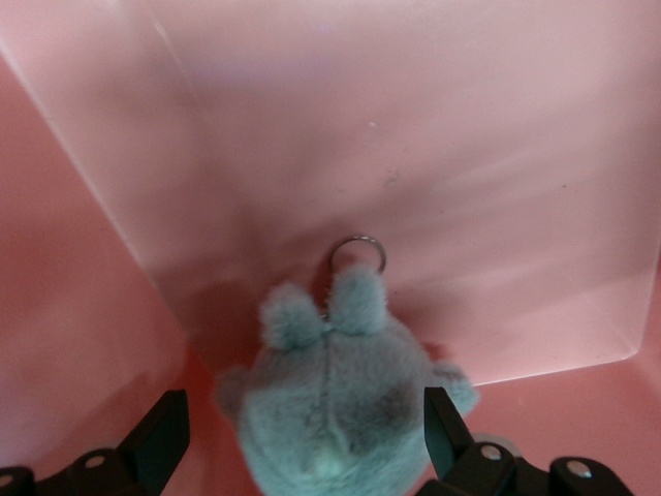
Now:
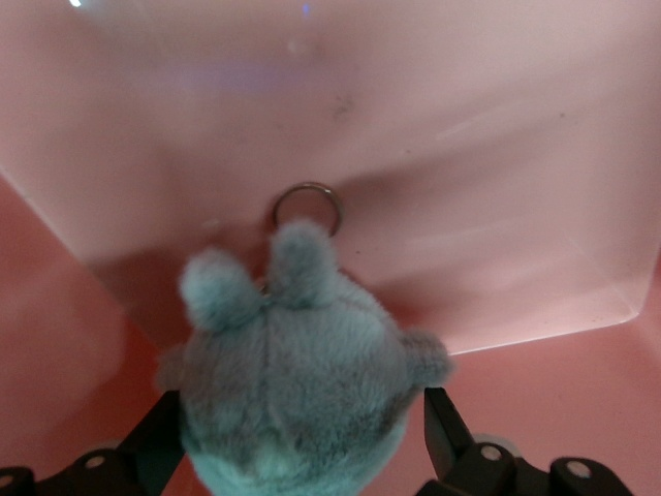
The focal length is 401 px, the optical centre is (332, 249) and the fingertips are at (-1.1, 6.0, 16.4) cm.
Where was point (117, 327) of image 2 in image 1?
[181, 350]
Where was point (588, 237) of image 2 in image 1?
[589, 283]
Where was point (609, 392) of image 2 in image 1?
[614, 420]
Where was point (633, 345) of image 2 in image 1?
[634, 379]
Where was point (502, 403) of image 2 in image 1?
[520, 428]
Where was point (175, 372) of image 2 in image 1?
[235, 388]
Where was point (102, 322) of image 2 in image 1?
[172, 346]
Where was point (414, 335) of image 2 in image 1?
[443, 366]
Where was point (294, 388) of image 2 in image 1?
[350, 400]
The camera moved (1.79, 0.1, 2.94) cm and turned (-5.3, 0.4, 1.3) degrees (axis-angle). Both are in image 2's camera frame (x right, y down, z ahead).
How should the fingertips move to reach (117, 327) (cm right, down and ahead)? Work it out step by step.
In image 1: (181, 350)
Lens distortion: small
Corrected for the turn = (181, 350) rotated by (5.3, -0.4, -1.3) degrees = (183, 315)
Disparity in x = 183 - 117 = 66 px
Pixels from centre = 183 - 332 = -149 px
Depth = (focal length * move right - pixels from centre * move ahead) / disparity = (401 * 1.79 - (-149) * 2.94) / 66 = (717.79 - (-438.06)) / 66 = 1155.85 / 66 = 17.5 cm
Right of the camera ≈ -9.5 cm
Down from the camera ≈ 3.4 cm
Offset = (right, down, depth) - fingertips = (-9.5, 3.4, 17.5) - (-1.1, 6.0, 16.4) = (-8.4, -2.6, 1.1) cm
Between the fingers? no
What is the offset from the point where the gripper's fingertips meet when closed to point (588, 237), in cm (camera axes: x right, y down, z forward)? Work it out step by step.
In image 1: (589, 283)
Lens distortion: small
Corrected for the turn = (589, 283) rotated by (5.3, -0.4, -1.3) degrees = (585, 240)
Disparity in x = 585 - 588 = -3 px, too small to triangulate
Depth ≈ 14.9 cm
Right of the camera = (x - centre x) * depth / focal length = (588 - 332) * 14.9 / 401 = 9.5 cm
Down from the camera = (y - centre y) * depth / focal length = (237 - 249) * 14.9 / 401 = -0.4 cm
Offset = (right, down, depth) - fingertips = (9.5, -0.4, 14.9) - (-1.1, 6.0, 16.4) = (10.6, -6.4, -1.5) cm
Between the fingers? no
